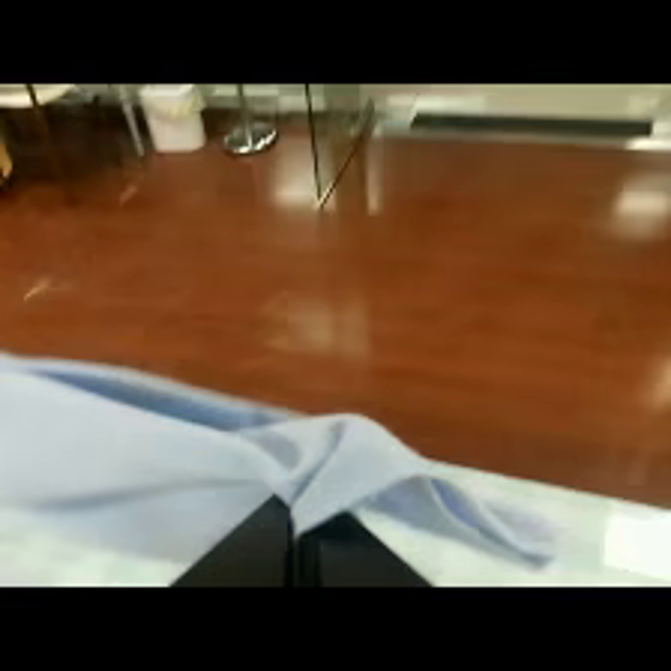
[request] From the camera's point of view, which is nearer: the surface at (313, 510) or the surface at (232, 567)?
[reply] surface at (232, 567)
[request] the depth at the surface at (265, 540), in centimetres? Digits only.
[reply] 15.3
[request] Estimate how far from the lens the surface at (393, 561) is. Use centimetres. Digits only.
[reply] 14.2
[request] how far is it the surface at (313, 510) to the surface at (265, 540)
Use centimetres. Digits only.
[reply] 2.9
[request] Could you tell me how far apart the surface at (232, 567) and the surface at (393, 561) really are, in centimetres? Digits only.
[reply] 3.3
